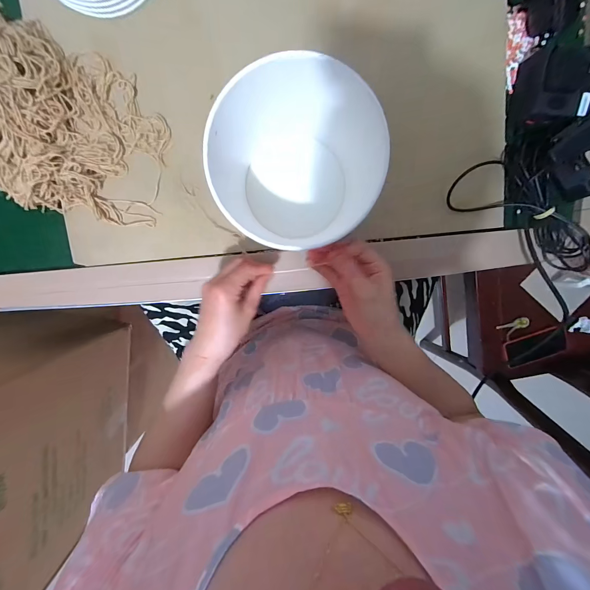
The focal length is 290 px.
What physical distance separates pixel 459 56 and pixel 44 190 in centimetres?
58.5

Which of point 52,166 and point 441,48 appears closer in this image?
point 52,166

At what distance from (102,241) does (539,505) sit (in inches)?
20.15

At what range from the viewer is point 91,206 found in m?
0.375

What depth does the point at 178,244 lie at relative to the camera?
396 mm

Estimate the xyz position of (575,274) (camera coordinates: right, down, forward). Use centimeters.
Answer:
(65.7, -4.7, 67.3)

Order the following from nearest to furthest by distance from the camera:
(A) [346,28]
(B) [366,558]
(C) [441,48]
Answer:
(B) [366,558], (C) [441,48], (A) [346,28]

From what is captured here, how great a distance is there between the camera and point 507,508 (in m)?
0.203

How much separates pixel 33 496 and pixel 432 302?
4.204 ft

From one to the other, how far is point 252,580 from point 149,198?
0.406 m

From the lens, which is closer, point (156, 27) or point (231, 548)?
point (231, 548)

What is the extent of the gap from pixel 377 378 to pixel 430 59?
47.2cm

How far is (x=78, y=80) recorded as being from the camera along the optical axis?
1.166ft

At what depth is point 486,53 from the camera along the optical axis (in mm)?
377

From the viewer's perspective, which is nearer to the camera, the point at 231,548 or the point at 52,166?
the point at 231,548

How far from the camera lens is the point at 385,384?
13.08 inches

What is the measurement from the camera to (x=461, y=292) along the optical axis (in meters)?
0.932

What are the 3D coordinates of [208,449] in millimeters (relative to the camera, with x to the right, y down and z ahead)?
(-87, 155, 288)

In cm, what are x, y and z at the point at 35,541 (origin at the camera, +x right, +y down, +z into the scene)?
(-44.1, 41.9, 48.8)

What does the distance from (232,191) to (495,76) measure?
0.372 metres

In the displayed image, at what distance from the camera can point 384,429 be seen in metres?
0.272

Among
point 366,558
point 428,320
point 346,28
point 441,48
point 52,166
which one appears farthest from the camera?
point 428,320

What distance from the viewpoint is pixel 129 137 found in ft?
1.215
